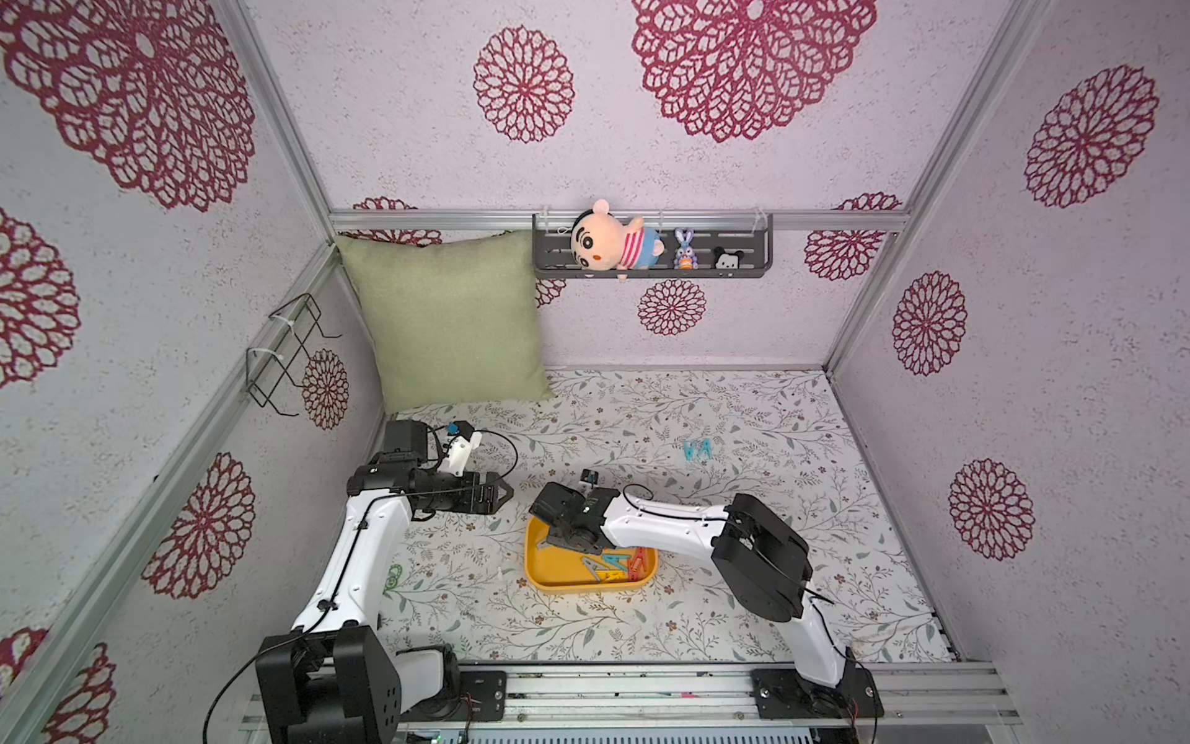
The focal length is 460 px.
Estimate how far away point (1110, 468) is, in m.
0.61
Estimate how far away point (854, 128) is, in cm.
84.6
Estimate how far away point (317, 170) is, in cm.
88.8
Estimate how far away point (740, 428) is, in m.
1.12
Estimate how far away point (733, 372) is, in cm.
124.7
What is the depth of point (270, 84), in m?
0.76
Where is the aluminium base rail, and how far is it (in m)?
(787, 690), 0.757 m
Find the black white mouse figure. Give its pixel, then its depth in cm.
(724, 260), 93.7 cm
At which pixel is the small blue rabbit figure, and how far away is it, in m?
(686, 257), 0.920 m
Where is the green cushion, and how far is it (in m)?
(455, 322), 0.985 m
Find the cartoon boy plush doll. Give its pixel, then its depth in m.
(601, 240), 0.858 m
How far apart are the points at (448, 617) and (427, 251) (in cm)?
71.6
